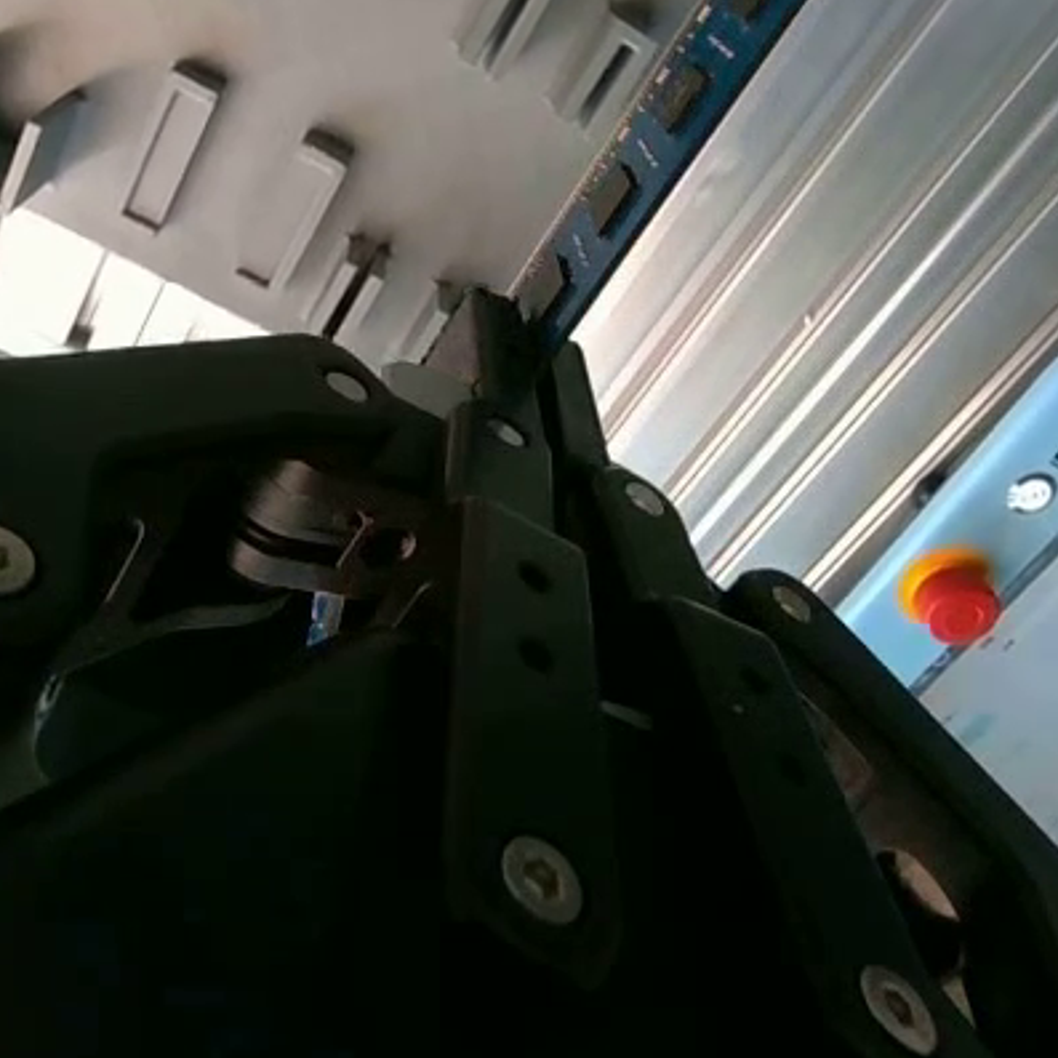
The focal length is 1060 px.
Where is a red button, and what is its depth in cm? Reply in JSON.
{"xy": [958, 600], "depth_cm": 39.6}
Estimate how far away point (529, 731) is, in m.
0.081
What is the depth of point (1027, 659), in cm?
43.9
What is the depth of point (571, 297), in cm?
15.7
